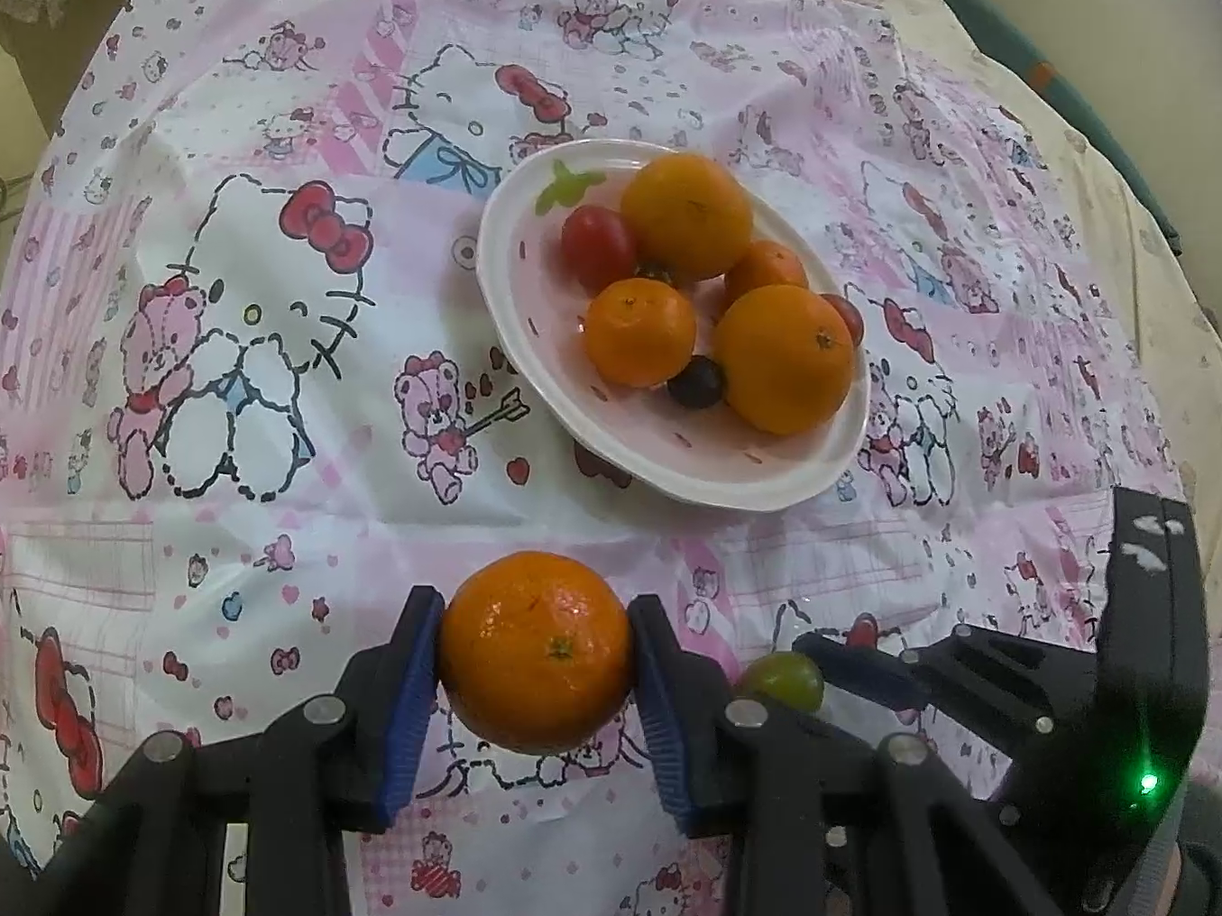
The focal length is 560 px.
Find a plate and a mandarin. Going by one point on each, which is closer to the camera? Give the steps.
Plate: pixel (697, 455), depth: about 22.1 cm
Mandarin: pixel (531, 635), depth: about 10.0 cm
Depths: 10.0 < 22.1
Closer: mandarin
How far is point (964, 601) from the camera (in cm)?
22.7
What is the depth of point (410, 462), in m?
0.186
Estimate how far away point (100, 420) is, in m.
0.157
